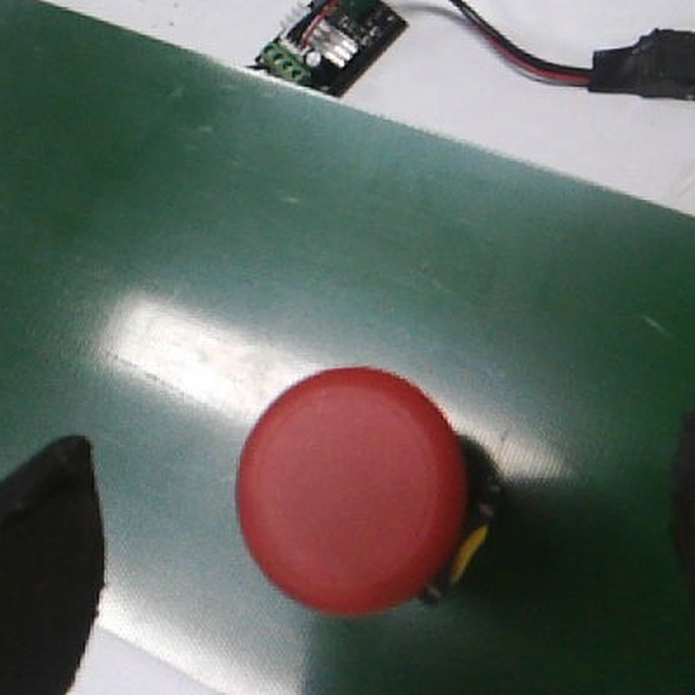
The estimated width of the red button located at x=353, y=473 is 35 mm.
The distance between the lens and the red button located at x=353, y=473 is 128 mm.
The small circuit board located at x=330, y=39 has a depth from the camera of 315 mm.
